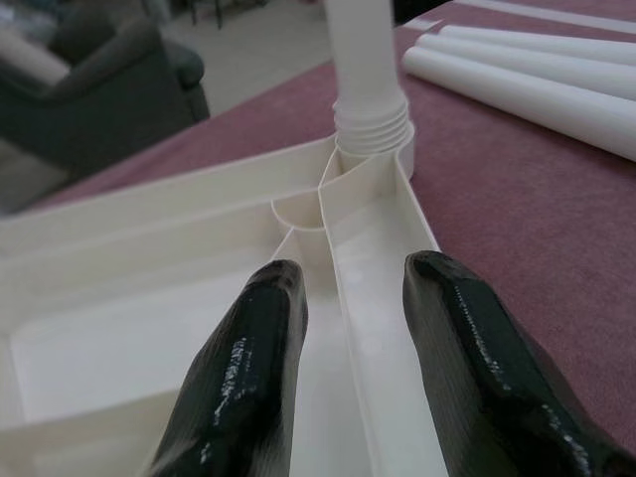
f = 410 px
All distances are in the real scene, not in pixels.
Q1. What distance is there between the point at (576,187) and the point at (272,119)? Reply in plain English.
A1. Around 26.7 centimetres.

Q2. The point at (168,270) is how far from the camera? Reply in plain English.
A2. Looks like 25.5 centimetres.

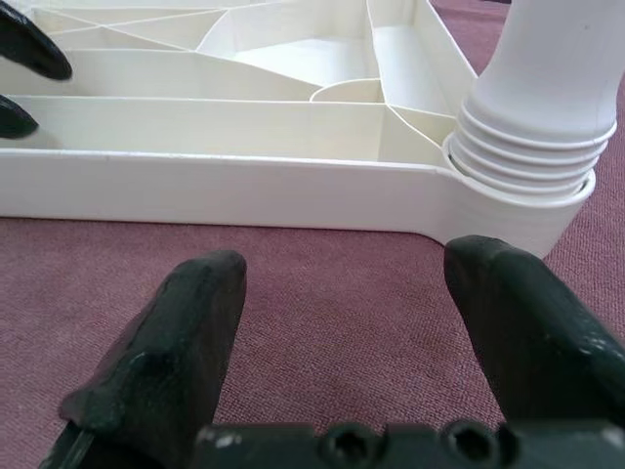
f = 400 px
Q3. What distance is there between the point at (72,33) and the point at (307,45)? Reply in plain English.
A3. Around 17.8 centimetres.

Q4. The point at (307,45) is how far from the camera? Reply in plain English.
A4. Looks like 34.5 centimetres.

